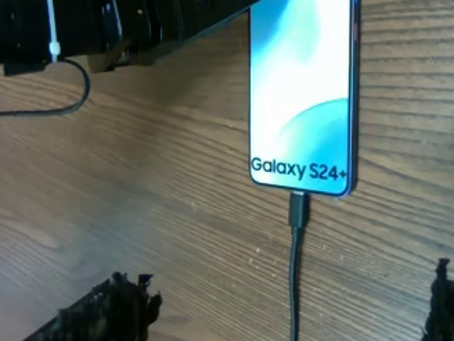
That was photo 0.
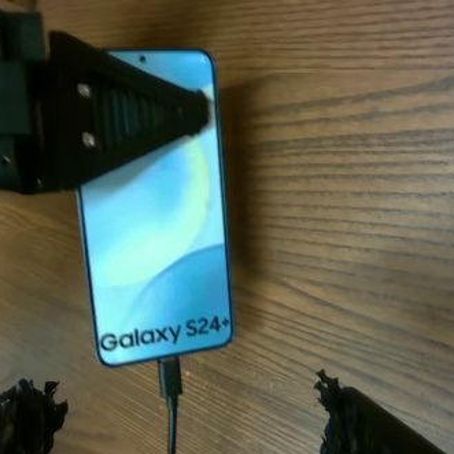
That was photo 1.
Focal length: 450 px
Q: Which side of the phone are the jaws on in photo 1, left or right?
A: right
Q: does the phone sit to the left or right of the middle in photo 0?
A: right
